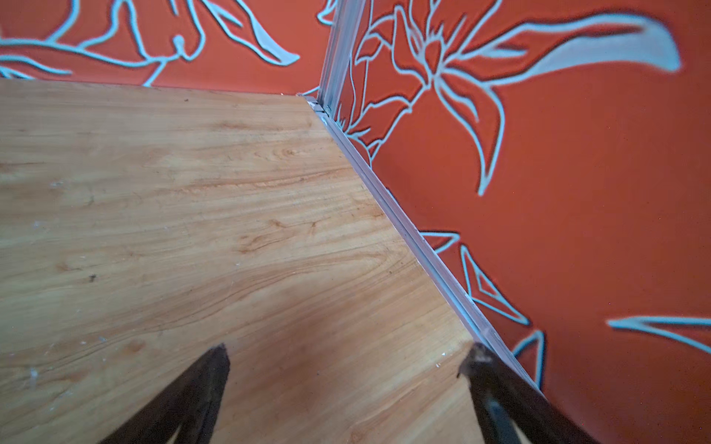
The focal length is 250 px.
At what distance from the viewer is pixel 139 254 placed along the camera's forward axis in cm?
20.4

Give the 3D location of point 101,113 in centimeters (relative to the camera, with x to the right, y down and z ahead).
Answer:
(-28.6, -11.0, 28.9)

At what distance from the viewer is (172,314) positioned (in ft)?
0.604

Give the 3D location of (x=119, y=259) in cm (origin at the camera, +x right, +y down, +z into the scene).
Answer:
(-18.0, 3.3, 19.7)

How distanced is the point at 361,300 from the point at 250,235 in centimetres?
12.4

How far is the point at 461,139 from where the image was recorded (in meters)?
0.316

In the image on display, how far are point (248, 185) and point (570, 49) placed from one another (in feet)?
1.099

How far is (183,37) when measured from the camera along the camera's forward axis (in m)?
0.358

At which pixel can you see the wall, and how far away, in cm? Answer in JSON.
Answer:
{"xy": [577, 192], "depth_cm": 23.3}

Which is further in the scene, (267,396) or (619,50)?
(619,50)

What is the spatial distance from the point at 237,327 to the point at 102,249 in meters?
0.124

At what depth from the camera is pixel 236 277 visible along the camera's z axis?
0.216 metres

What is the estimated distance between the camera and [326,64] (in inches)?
19.03

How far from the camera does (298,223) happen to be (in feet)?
0.899

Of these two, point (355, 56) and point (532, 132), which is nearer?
point (532, 132)

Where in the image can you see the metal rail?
[423,254]

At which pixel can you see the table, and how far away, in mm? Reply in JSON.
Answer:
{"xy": [193, 192], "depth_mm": 258}

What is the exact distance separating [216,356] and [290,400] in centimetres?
11.3

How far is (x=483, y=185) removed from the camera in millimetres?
304

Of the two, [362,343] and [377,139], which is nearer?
[362,343]
